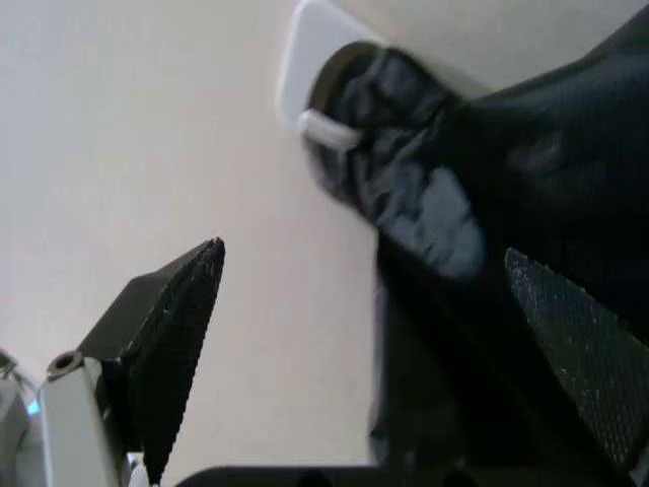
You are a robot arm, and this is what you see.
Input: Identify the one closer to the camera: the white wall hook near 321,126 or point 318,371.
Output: white wall hook near 321,126
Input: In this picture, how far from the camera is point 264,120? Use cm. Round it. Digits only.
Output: 17
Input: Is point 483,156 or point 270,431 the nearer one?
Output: point 483,156
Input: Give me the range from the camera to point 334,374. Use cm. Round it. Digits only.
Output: 24
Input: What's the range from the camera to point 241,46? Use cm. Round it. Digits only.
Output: 16
